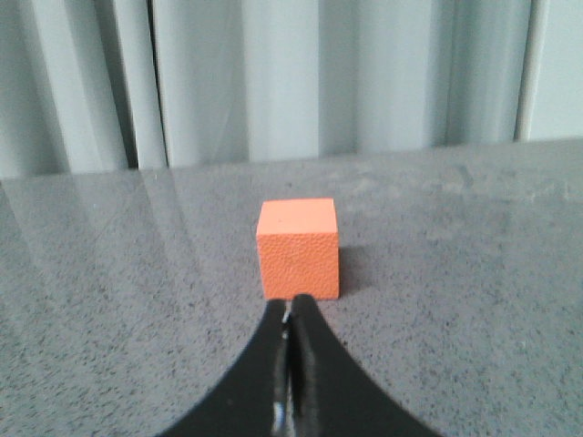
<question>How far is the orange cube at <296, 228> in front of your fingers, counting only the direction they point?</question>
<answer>20.6 cm</answer>
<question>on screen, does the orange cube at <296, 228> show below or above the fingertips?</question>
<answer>above</answer>
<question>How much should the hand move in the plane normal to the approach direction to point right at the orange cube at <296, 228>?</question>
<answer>right 0.1 cm, then down 5.9 cm</answer>
